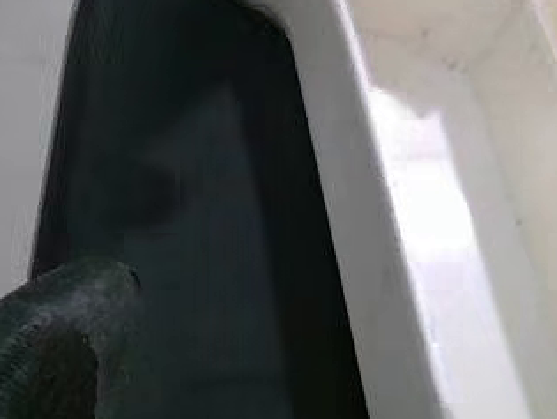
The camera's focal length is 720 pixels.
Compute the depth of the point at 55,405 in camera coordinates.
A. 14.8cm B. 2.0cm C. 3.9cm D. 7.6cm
D
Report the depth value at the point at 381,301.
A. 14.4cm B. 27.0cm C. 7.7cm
A
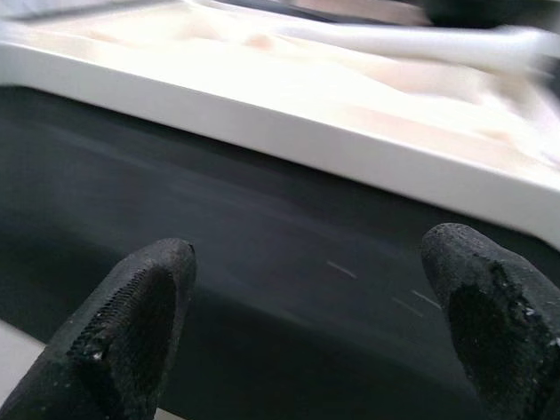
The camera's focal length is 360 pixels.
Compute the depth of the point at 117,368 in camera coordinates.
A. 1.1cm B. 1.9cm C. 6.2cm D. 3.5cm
C
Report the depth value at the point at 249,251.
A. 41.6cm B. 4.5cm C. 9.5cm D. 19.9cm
D
